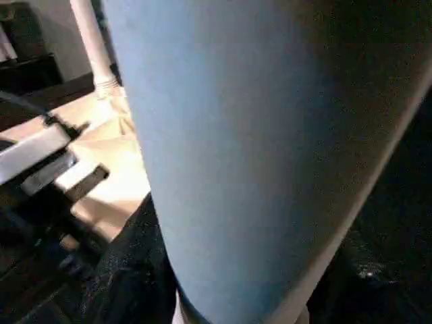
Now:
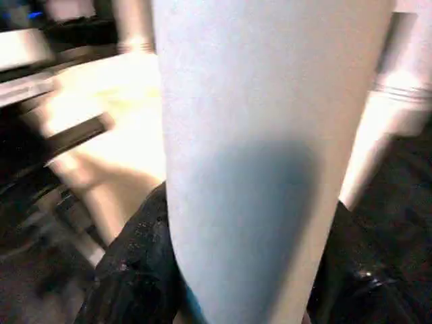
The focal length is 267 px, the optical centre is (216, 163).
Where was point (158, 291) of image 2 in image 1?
on the gripper
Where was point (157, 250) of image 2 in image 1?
on the gripper
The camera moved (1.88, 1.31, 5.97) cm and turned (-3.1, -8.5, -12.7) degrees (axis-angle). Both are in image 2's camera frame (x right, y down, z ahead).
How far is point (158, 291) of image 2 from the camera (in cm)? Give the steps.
Match in image 1: it moves with the camera, so can't triangulate
Depth by eye ≈ 6.1 cm
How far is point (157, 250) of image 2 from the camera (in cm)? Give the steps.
Match in image 1: it moves with the camera, so can't triangulate
Depth by eye ≈ 6.5 cm
